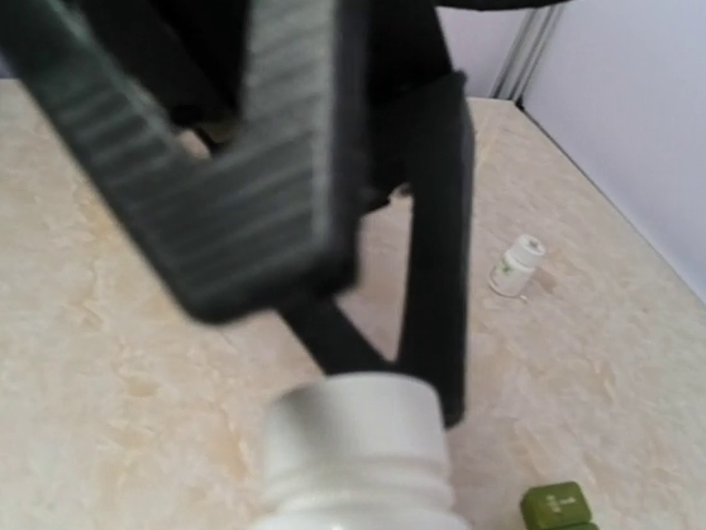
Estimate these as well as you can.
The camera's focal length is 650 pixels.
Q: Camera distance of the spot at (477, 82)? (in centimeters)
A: 90.9
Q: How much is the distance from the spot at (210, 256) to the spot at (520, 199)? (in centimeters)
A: 65.8
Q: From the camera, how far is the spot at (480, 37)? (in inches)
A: 33.5
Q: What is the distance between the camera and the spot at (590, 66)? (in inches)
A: 31.4
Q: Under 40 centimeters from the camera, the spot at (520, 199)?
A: No.
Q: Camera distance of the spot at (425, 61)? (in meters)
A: 0.137
